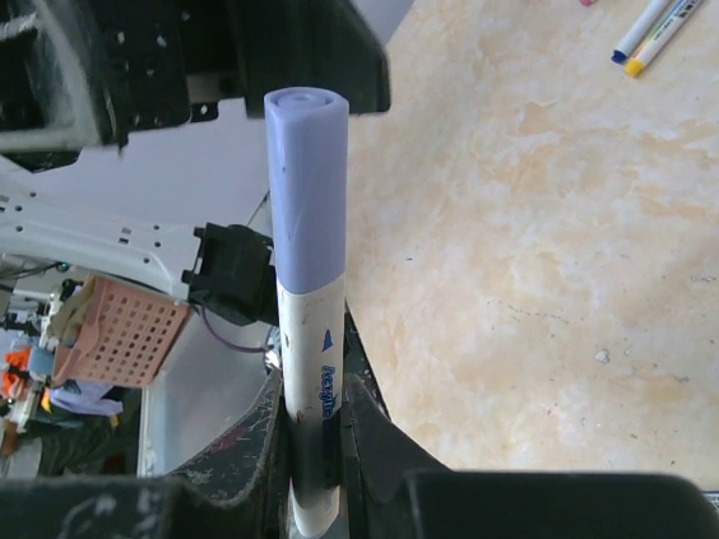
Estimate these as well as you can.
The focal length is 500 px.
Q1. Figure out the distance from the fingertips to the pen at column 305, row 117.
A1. approx. 9.4 cm

